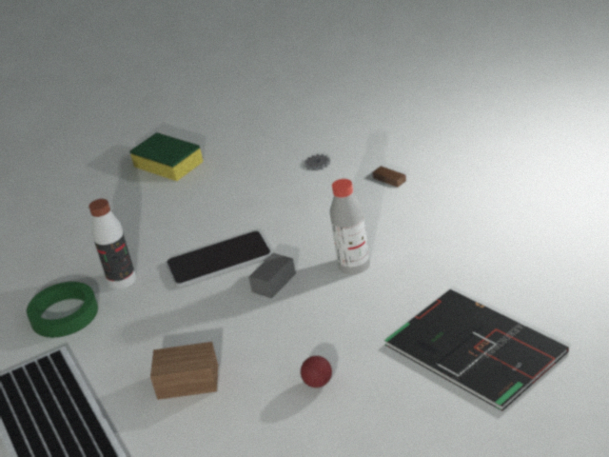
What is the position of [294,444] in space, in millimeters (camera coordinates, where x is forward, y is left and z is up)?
(1371, 13, -272)

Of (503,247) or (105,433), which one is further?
(503,247)

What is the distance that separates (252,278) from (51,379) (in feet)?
1.058

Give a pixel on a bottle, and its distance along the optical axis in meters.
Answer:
(348, 228), 1.587 meters

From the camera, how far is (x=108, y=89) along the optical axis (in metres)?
2.272

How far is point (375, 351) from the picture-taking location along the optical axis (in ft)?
4.886

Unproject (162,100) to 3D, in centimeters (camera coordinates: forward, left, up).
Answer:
(219.4, 28.7, 25.8)

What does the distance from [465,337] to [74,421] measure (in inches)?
21.04

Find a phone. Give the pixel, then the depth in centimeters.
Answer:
(218,259), 170.5 centimeters

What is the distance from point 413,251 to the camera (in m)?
1.660

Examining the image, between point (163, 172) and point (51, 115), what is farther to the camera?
point (51, 115)

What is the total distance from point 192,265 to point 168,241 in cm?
9.8

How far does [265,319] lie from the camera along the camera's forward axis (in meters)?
1.581

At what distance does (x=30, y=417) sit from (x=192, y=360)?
0.756 ft

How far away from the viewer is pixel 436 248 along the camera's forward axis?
165.7cm

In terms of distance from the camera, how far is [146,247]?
1.778 meters

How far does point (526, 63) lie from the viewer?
2.094 meters

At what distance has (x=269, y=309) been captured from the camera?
159.7 cm

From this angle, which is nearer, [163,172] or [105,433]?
[105,433]
